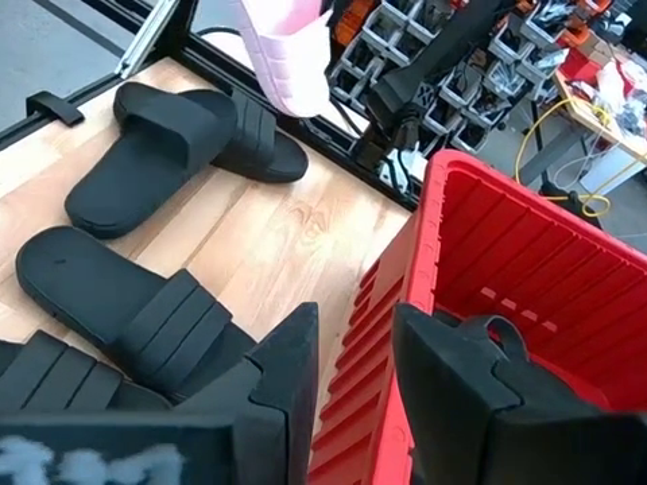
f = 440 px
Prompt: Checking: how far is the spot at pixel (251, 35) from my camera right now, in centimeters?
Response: 43.0

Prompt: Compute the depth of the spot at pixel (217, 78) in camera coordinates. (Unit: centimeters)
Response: 68.8

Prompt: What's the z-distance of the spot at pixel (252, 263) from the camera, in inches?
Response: 20.4

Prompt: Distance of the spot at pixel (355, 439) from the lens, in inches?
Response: 12.7

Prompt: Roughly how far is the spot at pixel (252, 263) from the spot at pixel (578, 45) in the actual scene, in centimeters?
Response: 207.9

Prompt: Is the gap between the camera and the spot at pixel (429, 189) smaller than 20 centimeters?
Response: no

